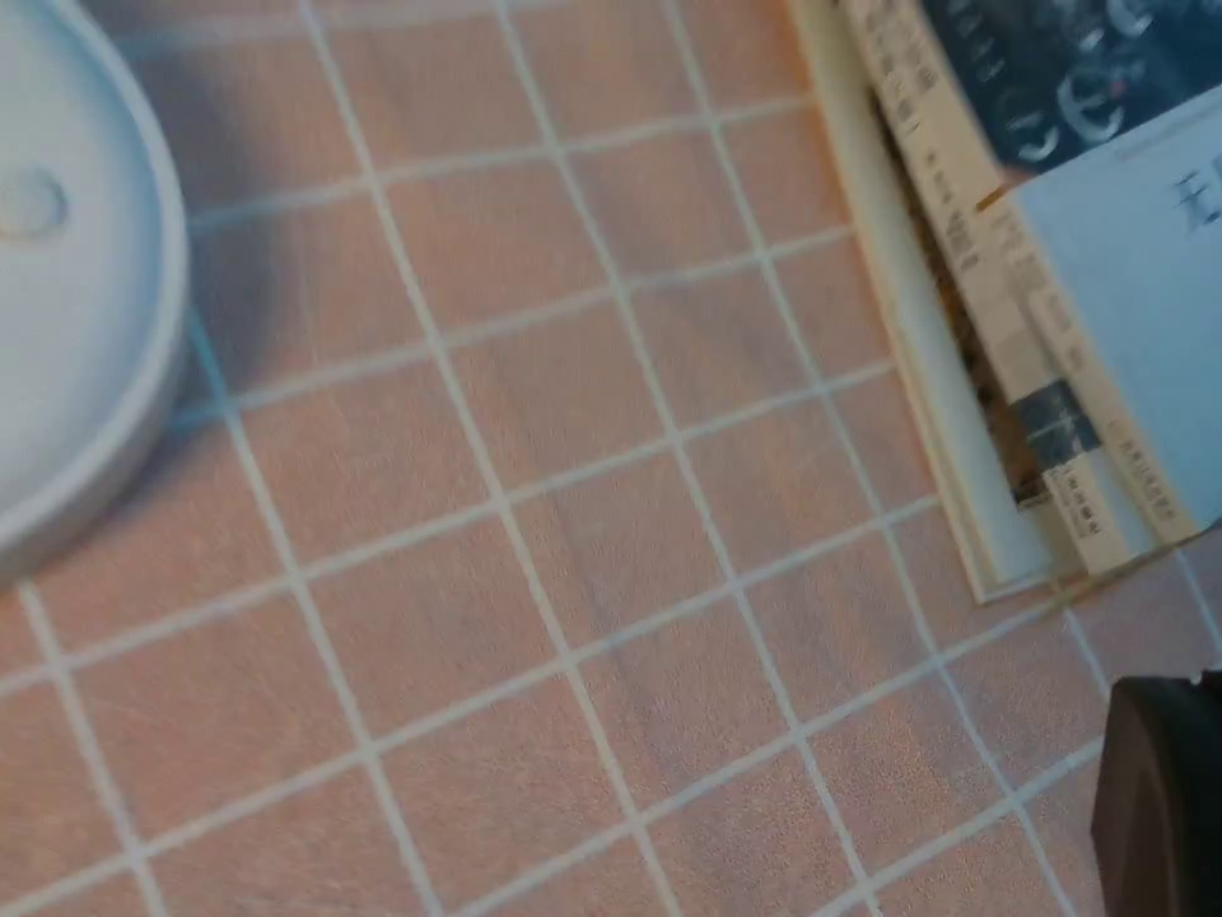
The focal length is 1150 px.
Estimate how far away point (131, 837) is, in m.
0.231
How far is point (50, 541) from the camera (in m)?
0.222
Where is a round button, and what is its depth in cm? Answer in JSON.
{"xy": [23, 203], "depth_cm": 20.8}
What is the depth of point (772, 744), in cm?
28.7
